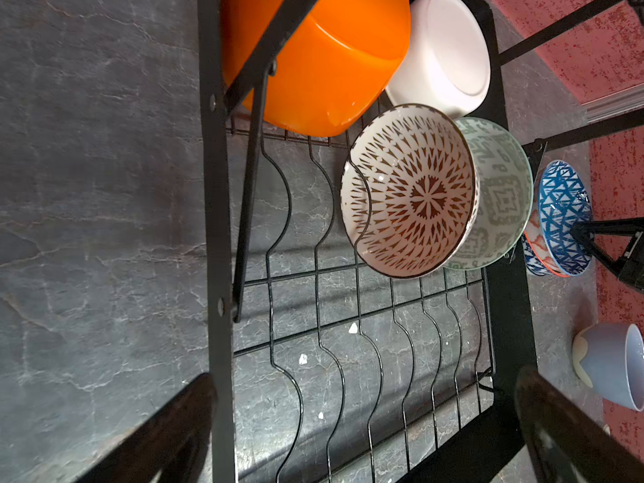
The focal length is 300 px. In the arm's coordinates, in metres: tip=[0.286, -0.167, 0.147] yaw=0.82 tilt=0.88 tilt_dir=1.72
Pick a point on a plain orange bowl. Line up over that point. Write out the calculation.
Plain orange bowl: pixel (326, 41)
Going straight down, the gripper lands at: (237, 328)
Offset right in the picture ~ 0.004 m
Offset up in the picture ~ 0.139 m
Picture right, in the arm's axes = (cos(yaw), sin(yaw)) = (cos(0.82), sin(0.82)) = (0.682, 0.731)
Picture up, in the arm's axes = (-sin(yaw), cos(yaw)) = (-0.731, 0.682)
Move = offset right * picture right + offset up * picture up = 0.004 * (0.682, 0.731) + 0.139 * (-0.731, 0.682) = (-0.099, 0.098) m
New position = tip + move = (0.286, -0.167) + (-0.099, 0.098) = (0.187, -0.069) m
Distance to move = sqrt((-0.099)**2 + 0.098**2) = 0.139 m
Lined up before the move (within 0.02 m)? 0.139 >= 0.02, so no
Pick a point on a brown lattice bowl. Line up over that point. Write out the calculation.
Brown lattice bowl: pixel (409, 190)
Going straight down, the gripper lands at: (237, 328)
Offset right in the picture ~ 0.122 m
Offset up in the picture ~ 0.098 m
Picture right, in the arm's axes = (cos(yaw), sin(yaw)) = (cos(0.82), sin(0.82)) = (0.682, 0.731)
Picture up, in the arm's axes = (-sin(yaw), cos(yaw)) = (-0.731, 0.682)
Move = offset right * picture right + offset up * picture up = 0.122 * (0.682, 0.731) + 0.098 * (-0.731, 0.682) = (0.012, 0.156) m
New position = tip + move = (0.286, -0.167) + (0.012, 0.156) = (0.298, -0.011) m
Distance to move = sqrt(0.012**2 + 0.156**2) = 0.156 m
Lined up before the move (within 0.02 m)? 0.156 >= 0.02, so no
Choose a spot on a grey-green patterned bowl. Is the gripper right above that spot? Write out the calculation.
Grey-green patterned bowl: pixel (503, 190)
Going straight down, the gripper lands at: (237, 328)
Offset right in the picture ~ 0.191 m
Offset up in the picture ~ 0.100 m
Picture right, in the arm's axes = (cos(yaw), sin(yaw)) = (cos(0.82), sin(0.82)) = (0.682, 0.731)
Picture up, in the arm's axes = (-sin(yaw), cos(yaw)) = (-0.731, 0.682)
Move = offset right * picture right + offset up * picture up = 0.191 * (0.682, 0.731) + 0.100 * (-0.731, 0.682) = (0.057, 0.208) m
New position = tip + move = (0.286, -0.167) + (0.057, 0.208) = (0.343, 0.041) m
Distance to move = sqrt(0.057**2 + 0.208**2) = 0.216 m
Lined up (within 0.02 m)? 0.216 >= 0.02, so no
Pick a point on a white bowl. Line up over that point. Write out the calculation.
White bowl: pixel (447, 50)
Going straight down, the gripper lands at: (237, 328)
Offset right in the picture ~ 0.129 m
Offset up in the picture ~ 0.204 m
Picture right, in the arm's axes = (cos(yaw), sin(yaw)) = (cos(0.82), sin(0.82)) = (0.682, 0.731)
Picture up, in the arm's axes = (-sin(yaw), cos(yaw)) = (-0.731, 0.682)
Move = offset right * picture right + offset up * picture up = 0.129 * (0.682, 0.731) + 0.204 * (-0.731, 0.682) = (-0.061, 0.233) m
New position = tip + move = (0.286, -0.167) + (-0.061, 0.233) = (0.225, 0.066) m
Distance to move = sqrt((-0.061)**2 + 0.233**2) = 0.241 m
Lined up before the move (within 0.02 m)? 0.241 >= 0.02, so no
